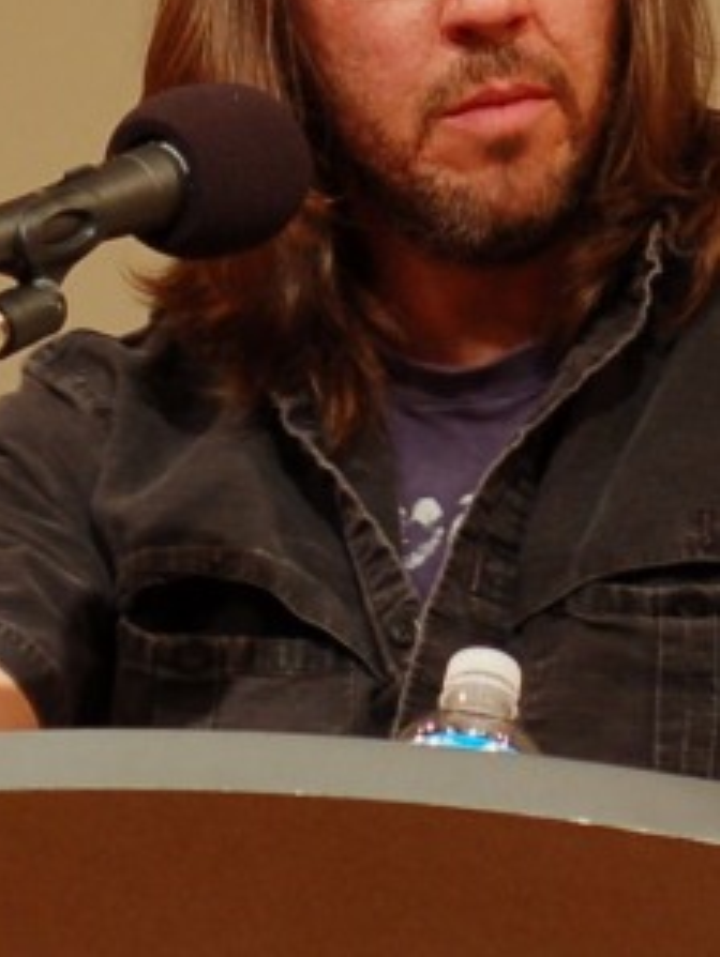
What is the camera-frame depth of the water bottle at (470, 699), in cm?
616.6
